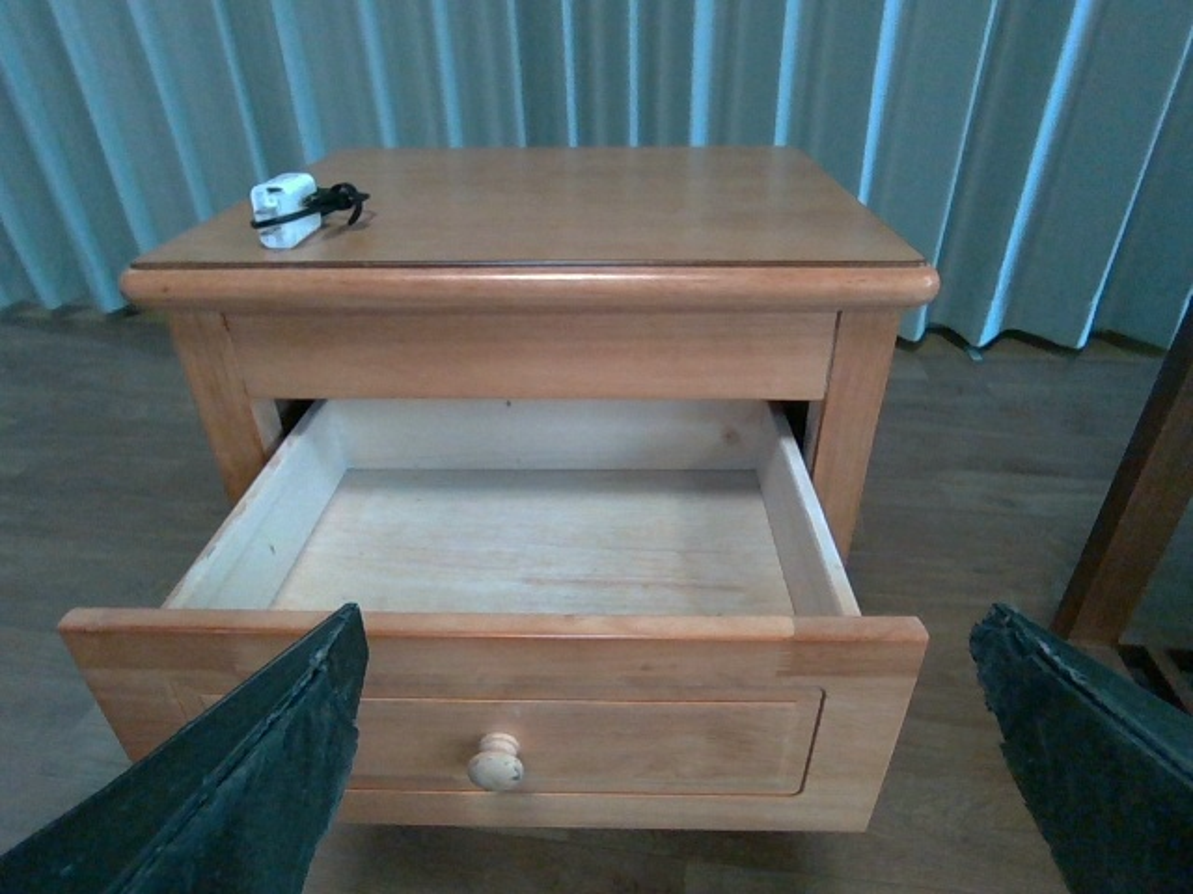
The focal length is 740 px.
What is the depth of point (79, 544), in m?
1.010
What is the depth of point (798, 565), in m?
0.447
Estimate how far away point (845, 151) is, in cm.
137.3
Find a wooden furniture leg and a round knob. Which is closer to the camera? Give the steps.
Wooden furniture leg: pixel (843, 423), depth ≈ 48.1 cm
Round knob: pixel (494, 768), depth ≈ 32.8 cm
Comparison: 32.8 < 48.1
Closer to the camera: round knob
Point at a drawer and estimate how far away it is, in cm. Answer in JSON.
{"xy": [603, 582], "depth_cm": 49.0}
